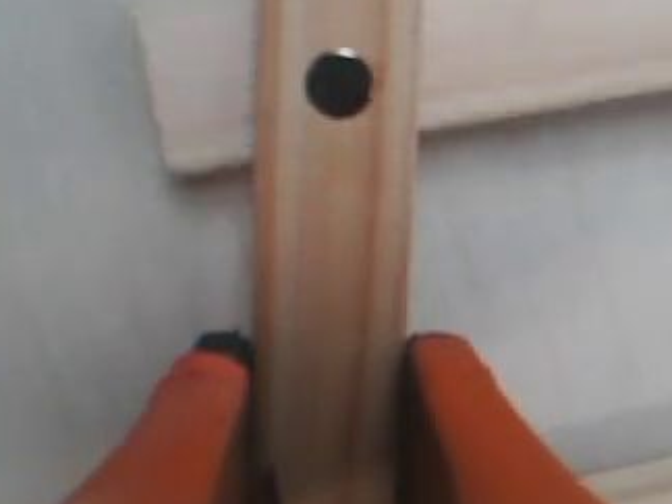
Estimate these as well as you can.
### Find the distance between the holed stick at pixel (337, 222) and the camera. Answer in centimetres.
11.0 centimetres

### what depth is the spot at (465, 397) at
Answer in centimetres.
10.0 centimetres

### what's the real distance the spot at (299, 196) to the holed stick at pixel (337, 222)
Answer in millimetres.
5 millimetres

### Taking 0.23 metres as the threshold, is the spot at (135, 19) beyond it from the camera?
no

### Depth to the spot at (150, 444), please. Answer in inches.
3.6 inches

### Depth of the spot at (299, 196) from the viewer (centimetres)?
10.9 centimetres

